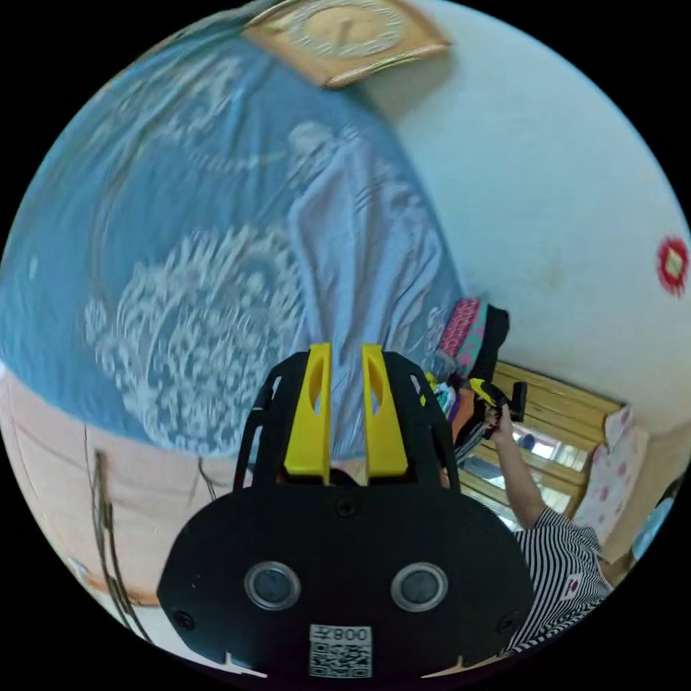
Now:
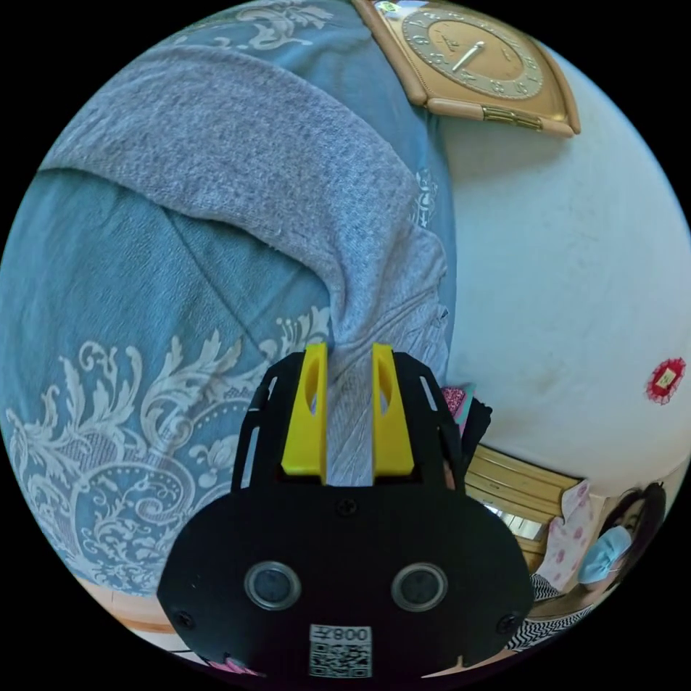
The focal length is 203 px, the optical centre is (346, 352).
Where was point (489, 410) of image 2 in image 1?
[506, 314]
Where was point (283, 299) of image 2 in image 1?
[275, 208]
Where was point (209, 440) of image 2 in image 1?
[248, 274]
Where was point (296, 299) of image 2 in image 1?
[281, 207]
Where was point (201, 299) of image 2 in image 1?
[240, 211]
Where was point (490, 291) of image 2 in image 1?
[462, 195]
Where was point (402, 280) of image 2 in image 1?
[346, 190]
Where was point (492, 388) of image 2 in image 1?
[506, 294]
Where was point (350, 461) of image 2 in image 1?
[351, 325]
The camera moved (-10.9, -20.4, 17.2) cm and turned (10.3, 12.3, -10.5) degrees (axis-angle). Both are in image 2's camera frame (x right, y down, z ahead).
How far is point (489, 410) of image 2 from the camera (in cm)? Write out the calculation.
Match in image 1: (506, 314)
Lens distortion: too large to triangulate
Depth by eye ≈ 92.5 cm
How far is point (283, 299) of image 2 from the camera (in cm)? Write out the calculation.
Match in image 1: (275, 208)
Lens distortion: too large to triangulate
Depth by eye ≈ 17.2 cm
